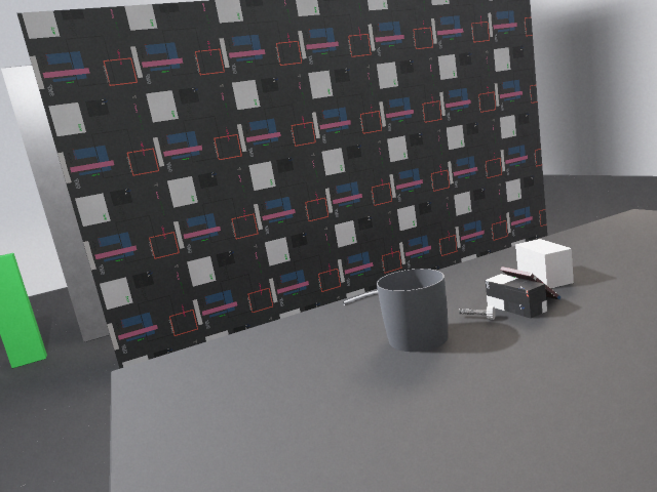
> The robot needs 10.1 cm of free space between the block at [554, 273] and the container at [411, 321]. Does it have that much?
yes
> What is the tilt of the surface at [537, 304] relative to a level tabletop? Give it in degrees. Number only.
90
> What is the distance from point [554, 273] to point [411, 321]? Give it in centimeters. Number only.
28.9
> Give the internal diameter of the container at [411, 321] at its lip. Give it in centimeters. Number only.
8.7
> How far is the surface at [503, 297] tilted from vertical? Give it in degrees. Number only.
0
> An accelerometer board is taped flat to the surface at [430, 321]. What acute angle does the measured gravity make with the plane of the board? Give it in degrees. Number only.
3
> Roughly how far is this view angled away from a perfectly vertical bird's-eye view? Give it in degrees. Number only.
77
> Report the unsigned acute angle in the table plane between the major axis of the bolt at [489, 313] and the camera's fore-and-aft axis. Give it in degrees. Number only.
57
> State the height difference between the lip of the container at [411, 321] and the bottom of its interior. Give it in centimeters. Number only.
7.9
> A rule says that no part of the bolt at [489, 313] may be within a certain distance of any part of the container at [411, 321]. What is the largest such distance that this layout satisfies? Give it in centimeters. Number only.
4.1
